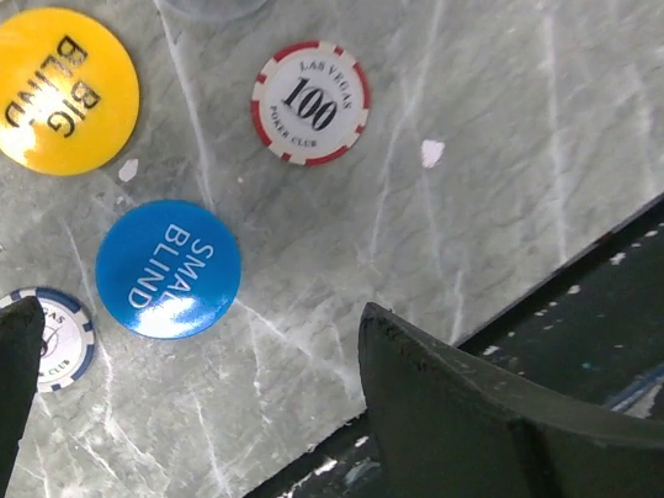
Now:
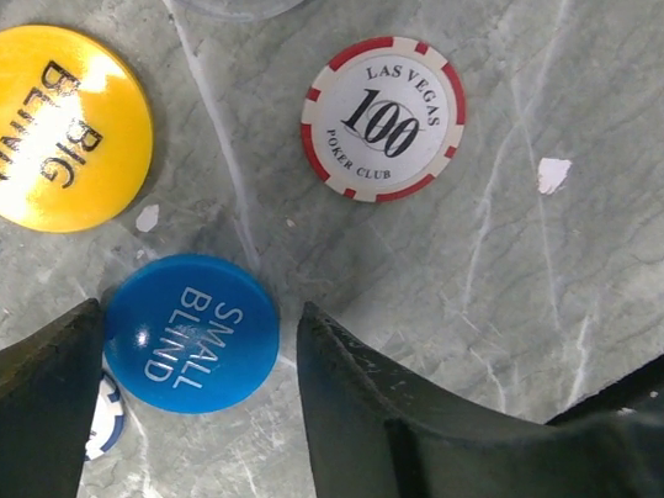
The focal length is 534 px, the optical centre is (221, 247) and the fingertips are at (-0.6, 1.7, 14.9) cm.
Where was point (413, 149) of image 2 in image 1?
[332, 125]
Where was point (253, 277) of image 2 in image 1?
[220, 220]
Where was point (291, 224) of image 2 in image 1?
[241, 181]
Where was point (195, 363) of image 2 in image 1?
[170, 292]
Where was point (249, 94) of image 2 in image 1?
[213, 76]
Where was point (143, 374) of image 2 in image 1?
[127, 300]
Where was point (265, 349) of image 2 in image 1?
[229, 282]
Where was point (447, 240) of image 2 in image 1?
[358, 201]
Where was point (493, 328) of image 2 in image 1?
[393, 275]
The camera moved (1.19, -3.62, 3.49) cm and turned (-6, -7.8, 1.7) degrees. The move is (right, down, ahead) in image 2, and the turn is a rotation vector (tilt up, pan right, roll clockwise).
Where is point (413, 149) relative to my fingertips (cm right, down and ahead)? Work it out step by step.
Match in image 1: (332, 125)
Lens distortion: small
With the camera's turn undone = (332, 125) rotated by (6, 7.8, -1.7) degrees = (411, 54)
Shift in y = 54 - 149 = -95 px
Pixels from centre = 54 - 247 = -193 px
Depth = (focal length × move down - pixels from centre × move ahead) / shift = (534 × (-3.62) - (-193) × 3.49) / (-95) = (-1933.08 - (-673.57)) / (-95) = -1259.51 / (-95) = 13.3 cm
Right of the camera = (x - centre x) × depth / focal length = (413 - 221) × 13.3 / 534 = 4.8 cm
Down from the camera = (y - centre y) × depth / focal length = (149 - 247) × 13.3 / 534 = -2.4 cm
Offset = (right, down, depth) - fingertips = (4.8, -2.4, 13.3) - (-0.6, 1.7, 14.9) = (5.4, -4.1, -1.6) cm
Between the fingers? no
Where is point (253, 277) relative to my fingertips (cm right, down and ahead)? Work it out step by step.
Match in image 1: (220, 220)
Lens distortion: small
With the camera's turn undone = (220, 220) rotated by (6, 7.8, -1.7) degrees = (292, 162)
Shift in y = 162 - 277 = -115 px
Pixels from centre = 162 - 247 = -85 px
Depth = (focal length × move down - pixels from centre × move ahead) / shift = (534 × (-3.62) - (-85) × 3.49) / (-115) = (-1933.08 - (-296.65)) / (-115) = -1636.43 / (-115) = 14.2 cm
Right of the camera = (x - centre x) × depth / focal length = (253 - 221) × 14.2 / 534 = 0.9 cm
Down from the camera = (y - centre y) × depth / focal length = (277 - 247) × 14.2 / 534 = 0.8 cm
Offset = (right, down, depth) - fingertips = (0.9, 0.8, 14.2) - (-0.6, 1.7, 14.9) = (1.5, -0.9, -0.7) cm
Between the fingers? maybe
